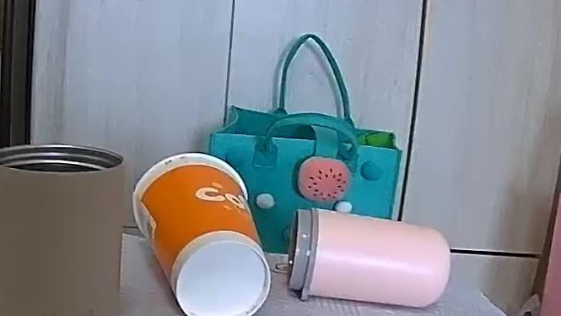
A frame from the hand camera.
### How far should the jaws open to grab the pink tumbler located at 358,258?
around 2 inches

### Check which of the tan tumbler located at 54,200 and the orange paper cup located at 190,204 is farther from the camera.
the orange paper cup

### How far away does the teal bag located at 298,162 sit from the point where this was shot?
around 37 inches

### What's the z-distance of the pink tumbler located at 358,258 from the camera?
around 17 inches

